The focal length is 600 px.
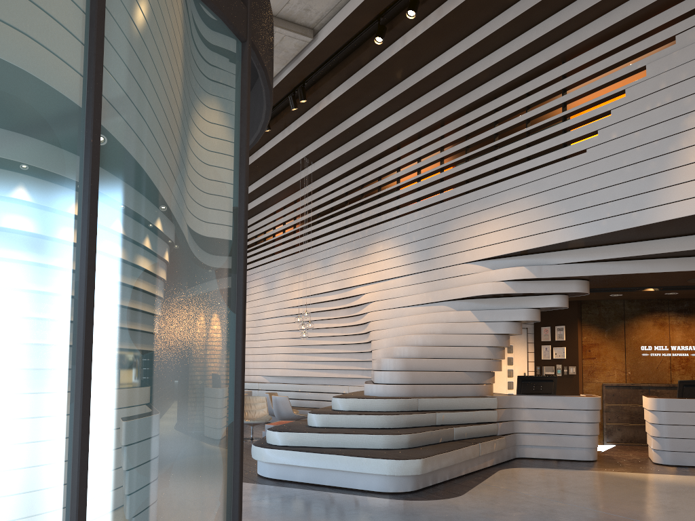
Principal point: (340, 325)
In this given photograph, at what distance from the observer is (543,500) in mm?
5932

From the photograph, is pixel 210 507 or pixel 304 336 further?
pixel 304 336

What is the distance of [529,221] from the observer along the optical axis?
794cm

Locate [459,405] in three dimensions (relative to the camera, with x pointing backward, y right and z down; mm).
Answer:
(-8099, 1605, 1085)

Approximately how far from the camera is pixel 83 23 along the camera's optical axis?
4.69 feet

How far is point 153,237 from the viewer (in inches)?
62.3

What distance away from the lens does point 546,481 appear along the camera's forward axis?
22.8 feet

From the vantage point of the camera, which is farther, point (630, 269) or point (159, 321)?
point (630, 269)

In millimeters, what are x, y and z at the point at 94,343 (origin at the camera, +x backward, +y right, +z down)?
(-1423, -586, 44)

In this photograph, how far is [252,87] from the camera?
3.05m

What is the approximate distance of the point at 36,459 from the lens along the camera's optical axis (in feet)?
4.29

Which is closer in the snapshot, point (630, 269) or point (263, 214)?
point (630, 269)

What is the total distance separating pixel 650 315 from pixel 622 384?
129 centimetres

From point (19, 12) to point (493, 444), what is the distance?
24.4 ft

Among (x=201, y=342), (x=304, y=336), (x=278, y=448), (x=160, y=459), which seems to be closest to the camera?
(x=160, y=459)

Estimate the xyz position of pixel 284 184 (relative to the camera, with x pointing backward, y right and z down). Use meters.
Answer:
(-13.79, -1.29, -3.25)

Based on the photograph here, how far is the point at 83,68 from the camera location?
1427 mm

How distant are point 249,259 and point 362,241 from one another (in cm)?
565

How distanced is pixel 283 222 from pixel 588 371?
25.9 ft

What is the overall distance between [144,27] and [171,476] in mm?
1196

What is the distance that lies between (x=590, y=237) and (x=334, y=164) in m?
6.23

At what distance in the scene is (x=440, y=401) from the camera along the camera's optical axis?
26.2ft

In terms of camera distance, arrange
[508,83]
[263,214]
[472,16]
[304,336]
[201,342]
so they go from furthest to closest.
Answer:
1. [263,214]
2. [304,336]
3. [508,83]
4. [472,16]
5. [201,342]
